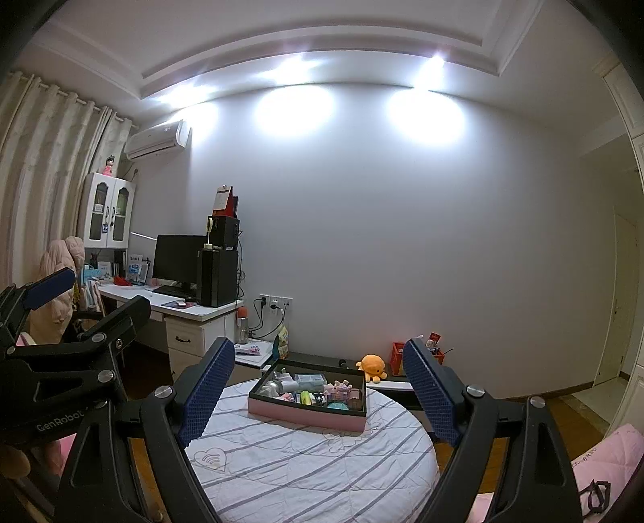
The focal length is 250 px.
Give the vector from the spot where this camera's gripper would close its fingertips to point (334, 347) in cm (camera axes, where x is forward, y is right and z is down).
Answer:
(155.3, 12.1, 46.5)

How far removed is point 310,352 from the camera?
1.711 m

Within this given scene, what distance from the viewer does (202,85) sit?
5.016 feet

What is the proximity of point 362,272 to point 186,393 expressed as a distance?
159.4 cm

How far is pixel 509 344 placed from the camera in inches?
57.60

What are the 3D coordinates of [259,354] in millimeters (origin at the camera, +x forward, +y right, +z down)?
(1486, -362, 494)

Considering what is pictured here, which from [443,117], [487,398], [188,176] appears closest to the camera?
[487,398]

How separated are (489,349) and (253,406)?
1778 millimetres

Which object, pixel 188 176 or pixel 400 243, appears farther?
pixel 188 176

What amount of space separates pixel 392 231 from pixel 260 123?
4.415 feet

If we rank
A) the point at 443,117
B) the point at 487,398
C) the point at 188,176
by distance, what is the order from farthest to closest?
the point at 188,176
the point at 443,117
the point at 487,398

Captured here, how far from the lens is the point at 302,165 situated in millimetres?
1663

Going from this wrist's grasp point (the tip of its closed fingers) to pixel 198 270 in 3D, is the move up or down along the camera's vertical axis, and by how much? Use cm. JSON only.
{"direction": "up", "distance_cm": 7.0}

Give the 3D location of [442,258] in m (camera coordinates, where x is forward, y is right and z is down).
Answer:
(1.542, 0.855, -0.118)

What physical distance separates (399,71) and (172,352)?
254.0 centimetres

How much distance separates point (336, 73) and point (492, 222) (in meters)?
1.654

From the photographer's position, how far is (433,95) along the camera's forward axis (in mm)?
1467

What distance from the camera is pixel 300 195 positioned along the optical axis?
1.674 metres

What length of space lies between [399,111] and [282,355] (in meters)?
1.981

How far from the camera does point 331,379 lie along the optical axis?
2.342ft

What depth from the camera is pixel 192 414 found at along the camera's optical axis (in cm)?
7.4

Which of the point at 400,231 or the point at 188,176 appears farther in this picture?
the point at 188,176

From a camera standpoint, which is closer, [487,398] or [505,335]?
[487,398]

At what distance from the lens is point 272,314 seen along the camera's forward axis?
1.726 meters

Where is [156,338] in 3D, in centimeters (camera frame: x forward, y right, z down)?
(201.1, -156.4, 61.3)

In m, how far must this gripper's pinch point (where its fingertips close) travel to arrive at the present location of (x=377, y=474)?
0.405

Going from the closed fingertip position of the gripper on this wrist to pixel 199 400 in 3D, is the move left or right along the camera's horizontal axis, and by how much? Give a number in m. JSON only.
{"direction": "left", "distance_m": 0.047}
